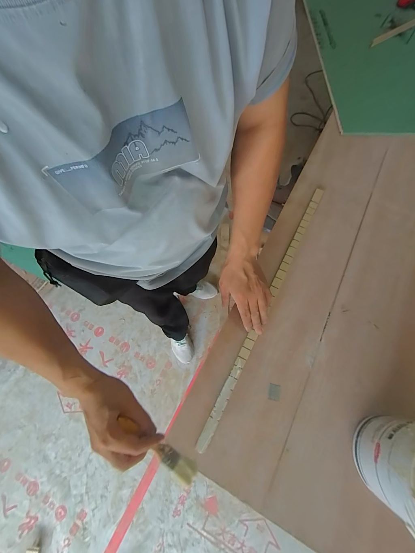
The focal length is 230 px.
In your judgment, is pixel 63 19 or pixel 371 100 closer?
pixel 63 19

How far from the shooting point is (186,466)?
0.361 metres

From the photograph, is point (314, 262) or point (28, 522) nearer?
point (314, 262)

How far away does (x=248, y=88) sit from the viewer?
0.748ft

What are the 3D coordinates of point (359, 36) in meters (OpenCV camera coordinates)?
(0.748, -1.186, 1.112)

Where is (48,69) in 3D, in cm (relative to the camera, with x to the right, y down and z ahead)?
(-9.7, -12.7, 13.8)

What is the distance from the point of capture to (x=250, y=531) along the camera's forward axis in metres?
0.946

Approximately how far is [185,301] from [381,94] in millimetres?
1416

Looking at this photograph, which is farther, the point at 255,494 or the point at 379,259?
the point at 379,259

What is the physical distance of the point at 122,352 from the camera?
1194mm

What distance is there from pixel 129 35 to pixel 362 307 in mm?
595

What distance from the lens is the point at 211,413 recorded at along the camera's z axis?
43.4 cm

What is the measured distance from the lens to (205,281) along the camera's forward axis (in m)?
1.299

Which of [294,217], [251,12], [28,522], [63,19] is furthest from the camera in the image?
[28,522]

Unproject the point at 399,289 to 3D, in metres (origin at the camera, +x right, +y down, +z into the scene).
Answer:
(0.465, 0.031, 0.545)

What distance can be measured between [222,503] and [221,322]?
2.526 feet

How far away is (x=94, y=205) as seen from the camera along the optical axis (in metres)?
0.229

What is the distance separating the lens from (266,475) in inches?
15.88

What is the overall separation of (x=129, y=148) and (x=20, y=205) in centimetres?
10.9

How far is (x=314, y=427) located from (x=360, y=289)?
1.045ft

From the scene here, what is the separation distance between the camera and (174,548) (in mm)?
916

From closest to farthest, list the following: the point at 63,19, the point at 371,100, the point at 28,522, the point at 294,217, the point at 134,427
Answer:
the point at 63,19 → the point at 134,427 → the point at 294,217 → the point at 28,522 → the point at 371,100

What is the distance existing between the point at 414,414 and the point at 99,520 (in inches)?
48.70
